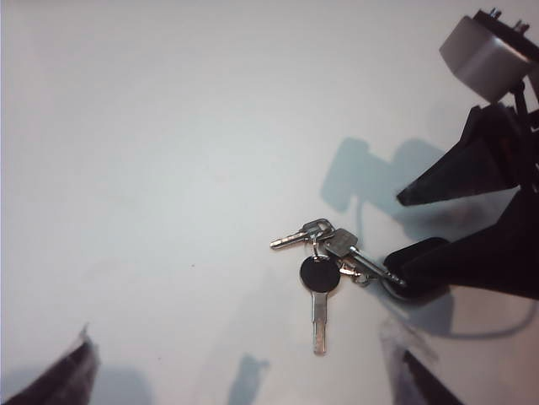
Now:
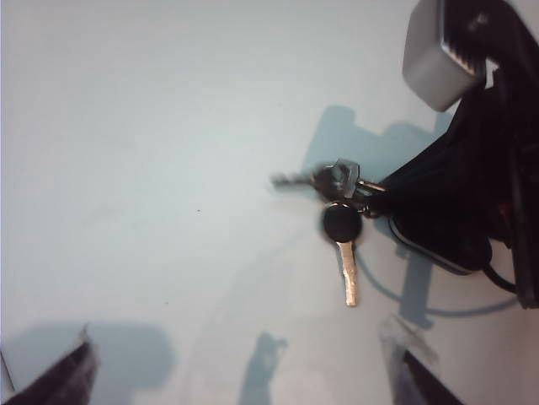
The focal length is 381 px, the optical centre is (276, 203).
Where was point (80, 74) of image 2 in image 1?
[86, 136]
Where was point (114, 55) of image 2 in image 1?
[119, 118]
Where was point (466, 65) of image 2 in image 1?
moved
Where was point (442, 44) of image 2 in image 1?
moved
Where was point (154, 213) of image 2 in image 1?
[150, 270]
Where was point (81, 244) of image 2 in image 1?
[78, 300]
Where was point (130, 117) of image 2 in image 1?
[132, 177]
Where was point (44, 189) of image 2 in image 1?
[46, 246]
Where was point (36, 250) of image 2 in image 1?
[35, 306]
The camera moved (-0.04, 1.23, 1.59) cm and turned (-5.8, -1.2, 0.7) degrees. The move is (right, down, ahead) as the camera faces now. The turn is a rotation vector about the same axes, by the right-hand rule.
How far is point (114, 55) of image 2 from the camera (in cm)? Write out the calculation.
Same point in image 1: (119, 118)
Lens distortion: small
With the camera's turn undone = (119, 118) rotated by (5.8, 1.2, -0.7) degrees = (123, 79)
Disparity in y = 79 - 55 = 24 px
Pixels from centre = 79 - 203 = -124 px
Depth = (focal length * move down - pixels from centre * move ahead) / disparity = (381 * 1.23 - (-124) * 1.59) / 24 = (468.63 - (-197.16)) / 24 = 665.79 / 24 = 27.7 cm
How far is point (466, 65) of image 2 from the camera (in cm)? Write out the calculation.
Same point in image 1: it moved, so can't triangulate
Depth by eye ~ 14.6 cm
